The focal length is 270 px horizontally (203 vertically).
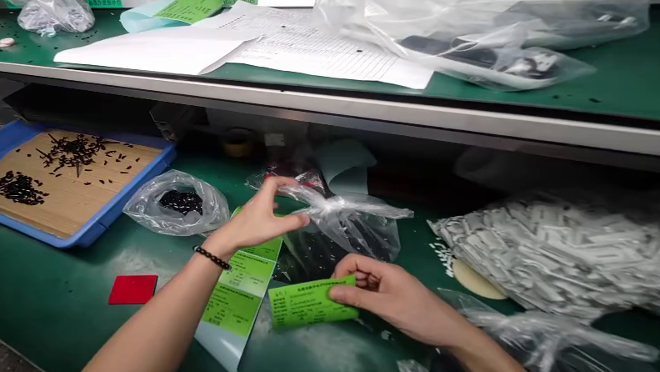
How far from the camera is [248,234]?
328 millimetres

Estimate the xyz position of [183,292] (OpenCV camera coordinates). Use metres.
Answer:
(-0.157, 0.156, 0.284)

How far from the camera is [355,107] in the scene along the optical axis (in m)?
0.200

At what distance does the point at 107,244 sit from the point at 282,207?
1.173 ft

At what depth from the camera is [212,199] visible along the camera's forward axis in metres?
0.462

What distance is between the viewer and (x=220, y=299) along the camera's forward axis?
1.393ft

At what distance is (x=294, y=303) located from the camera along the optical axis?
323 mm

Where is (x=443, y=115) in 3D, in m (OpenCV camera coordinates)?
(0.071, -0.063, 0.203)

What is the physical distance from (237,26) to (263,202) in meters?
0.314

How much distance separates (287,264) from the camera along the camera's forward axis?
474 mm

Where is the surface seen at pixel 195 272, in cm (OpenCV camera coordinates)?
(-14.8, 13.2, 29.3)

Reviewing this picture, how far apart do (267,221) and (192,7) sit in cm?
41.4

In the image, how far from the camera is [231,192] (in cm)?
55.5

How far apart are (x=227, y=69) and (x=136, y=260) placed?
0.478m

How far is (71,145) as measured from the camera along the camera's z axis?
1.807 ft

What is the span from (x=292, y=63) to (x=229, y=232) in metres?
0.262

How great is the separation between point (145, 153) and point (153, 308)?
518 millimetres

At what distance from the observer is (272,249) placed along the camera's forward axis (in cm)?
49.2
